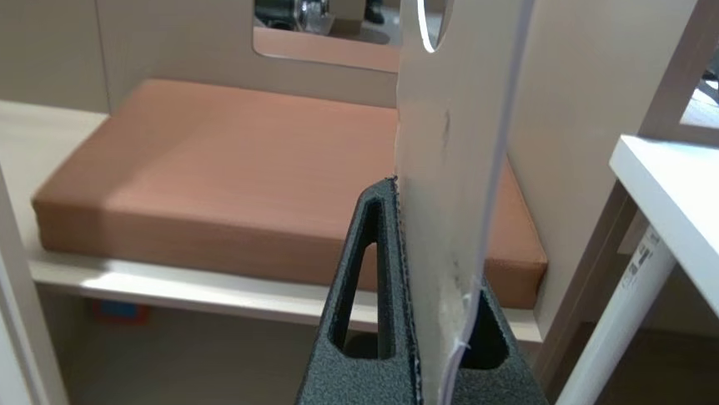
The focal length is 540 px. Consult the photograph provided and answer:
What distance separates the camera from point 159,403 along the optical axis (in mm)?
947

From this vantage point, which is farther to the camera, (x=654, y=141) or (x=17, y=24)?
(x=17, y=24)

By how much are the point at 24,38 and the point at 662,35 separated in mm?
1061

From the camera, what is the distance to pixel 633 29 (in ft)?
1.940

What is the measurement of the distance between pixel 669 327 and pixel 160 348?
1.224m

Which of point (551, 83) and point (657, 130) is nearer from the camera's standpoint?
point (657, 130)

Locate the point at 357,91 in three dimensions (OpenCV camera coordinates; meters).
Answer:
(-0.006, -0.215, 1.058)

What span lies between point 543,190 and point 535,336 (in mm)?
209

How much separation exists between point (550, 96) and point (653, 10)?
0.852 ft

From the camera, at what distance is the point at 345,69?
3.395 feet

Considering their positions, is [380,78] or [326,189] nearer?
[326,189]

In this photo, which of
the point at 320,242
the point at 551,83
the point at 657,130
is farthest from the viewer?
the point at 551,83

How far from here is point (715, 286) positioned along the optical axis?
38.8cm

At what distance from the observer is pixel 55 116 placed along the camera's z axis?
1068mm

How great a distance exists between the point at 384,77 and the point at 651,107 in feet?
1.886

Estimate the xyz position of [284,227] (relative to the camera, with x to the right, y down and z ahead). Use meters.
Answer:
(-0.099, 0.032, 0.700)

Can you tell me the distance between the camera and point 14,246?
58.3cm

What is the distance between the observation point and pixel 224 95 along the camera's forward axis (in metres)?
1.007

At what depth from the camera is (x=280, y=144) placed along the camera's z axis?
0.874 m

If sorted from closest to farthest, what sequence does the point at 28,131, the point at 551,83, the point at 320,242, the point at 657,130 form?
the point at 657,130 → the point at 320,242 → the point at 551,83 → the point at 28,131

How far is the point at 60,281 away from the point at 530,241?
0.630 meters

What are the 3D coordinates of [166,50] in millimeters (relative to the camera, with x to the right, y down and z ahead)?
(-366, -287, 1024)

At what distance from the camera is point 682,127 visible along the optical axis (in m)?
0.552
